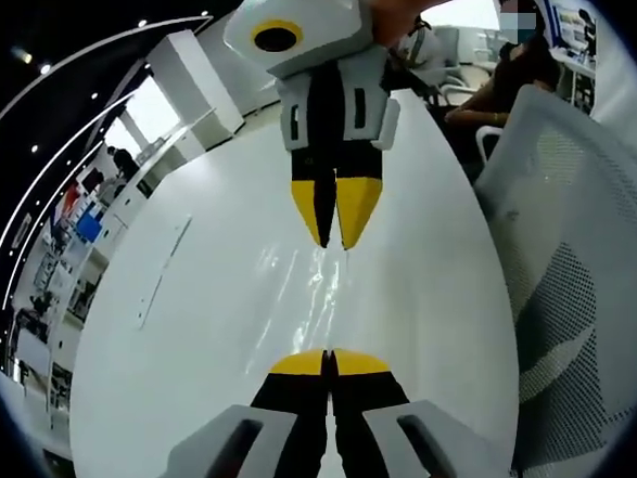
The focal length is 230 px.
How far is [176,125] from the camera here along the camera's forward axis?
3.995 m

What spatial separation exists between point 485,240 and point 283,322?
24.9 centimetres

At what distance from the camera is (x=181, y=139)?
2.483 meters

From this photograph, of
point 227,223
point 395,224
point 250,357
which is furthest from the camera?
point 227,223

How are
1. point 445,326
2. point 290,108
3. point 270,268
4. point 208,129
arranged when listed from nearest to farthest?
point 290,108 < point 445,326 < point 270,268 < point 208,129

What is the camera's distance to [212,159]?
749 mm

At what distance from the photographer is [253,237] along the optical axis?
0.360m

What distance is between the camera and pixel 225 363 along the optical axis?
9.28 inches

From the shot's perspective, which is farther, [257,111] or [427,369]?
[257,111]

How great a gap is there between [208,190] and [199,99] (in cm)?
416.2

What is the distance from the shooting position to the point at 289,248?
1.035 ft

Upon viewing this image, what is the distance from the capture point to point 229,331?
0.264 m

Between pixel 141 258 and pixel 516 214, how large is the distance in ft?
2.664

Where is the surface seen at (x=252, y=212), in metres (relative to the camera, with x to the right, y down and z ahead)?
(-0.121, -0.048, 0.406)

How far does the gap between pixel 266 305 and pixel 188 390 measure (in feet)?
0.571

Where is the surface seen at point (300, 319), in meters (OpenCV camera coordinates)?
(-0.021, 0.088, 0.241)

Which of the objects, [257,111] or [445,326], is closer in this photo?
[445,326]

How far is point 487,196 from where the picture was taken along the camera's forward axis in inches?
9.45

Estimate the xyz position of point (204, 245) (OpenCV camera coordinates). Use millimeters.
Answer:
(-221, 12, 408)

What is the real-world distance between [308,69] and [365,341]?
0.232 m

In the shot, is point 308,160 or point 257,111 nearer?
point 308,160

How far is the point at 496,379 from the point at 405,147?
0.373m

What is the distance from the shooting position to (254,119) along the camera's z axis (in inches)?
154.05
